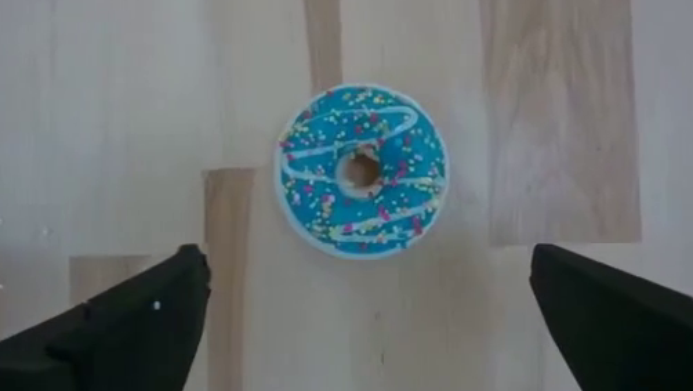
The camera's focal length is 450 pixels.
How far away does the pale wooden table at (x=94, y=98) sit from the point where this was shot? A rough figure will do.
around 14 centimeters
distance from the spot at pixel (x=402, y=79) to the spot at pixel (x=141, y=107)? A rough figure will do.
around 8 centimeters
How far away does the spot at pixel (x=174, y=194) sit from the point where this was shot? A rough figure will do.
around 14 centimeters
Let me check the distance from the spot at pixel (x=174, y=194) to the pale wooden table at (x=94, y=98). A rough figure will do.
around 4 centimeters
